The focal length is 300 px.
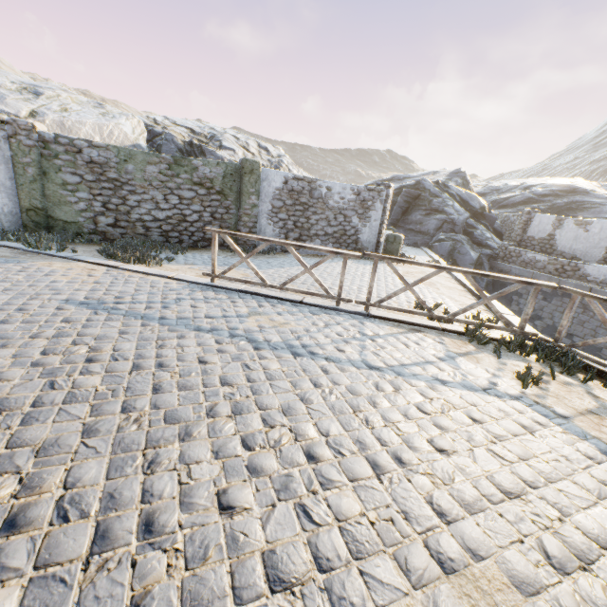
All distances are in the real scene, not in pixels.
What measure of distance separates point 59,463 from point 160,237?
9379mm

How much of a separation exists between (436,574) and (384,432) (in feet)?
3.95

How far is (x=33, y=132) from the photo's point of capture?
834cm

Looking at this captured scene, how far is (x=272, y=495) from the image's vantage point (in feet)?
7.34

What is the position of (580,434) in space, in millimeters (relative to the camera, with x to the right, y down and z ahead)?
(3085, 1461, 3375)

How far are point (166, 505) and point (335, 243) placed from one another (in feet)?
38.8

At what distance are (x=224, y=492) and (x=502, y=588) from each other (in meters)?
1.86

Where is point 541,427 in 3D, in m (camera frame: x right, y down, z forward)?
(2.68, 1.39, 3.42)

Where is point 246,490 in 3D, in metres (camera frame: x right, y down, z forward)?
(-0.43, 1.39, 2.25)

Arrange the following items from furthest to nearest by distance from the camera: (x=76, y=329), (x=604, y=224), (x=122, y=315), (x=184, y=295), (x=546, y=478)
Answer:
1. (x=604, y=224)
2. (x=184, y=295)
3. (x=122, y=315)
4. (x=76, y=329)
5. (x=546, y=478)

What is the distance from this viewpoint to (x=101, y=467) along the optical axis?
2287mm

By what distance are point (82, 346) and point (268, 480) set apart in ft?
10.00

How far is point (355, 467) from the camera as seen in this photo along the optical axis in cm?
258

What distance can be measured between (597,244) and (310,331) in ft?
56.8

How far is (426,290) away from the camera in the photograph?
902cm

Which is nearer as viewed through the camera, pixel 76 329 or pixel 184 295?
pixel 76 329

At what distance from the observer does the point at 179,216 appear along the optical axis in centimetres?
1045

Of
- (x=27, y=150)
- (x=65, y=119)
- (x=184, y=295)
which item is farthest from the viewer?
(x=65, y=119)

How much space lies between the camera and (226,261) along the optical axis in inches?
373

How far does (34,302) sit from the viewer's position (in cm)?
492

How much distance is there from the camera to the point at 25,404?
9.16 feet

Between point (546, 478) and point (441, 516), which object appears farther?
point (546, 478)

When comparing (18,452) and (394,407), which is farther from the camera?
(394,407)
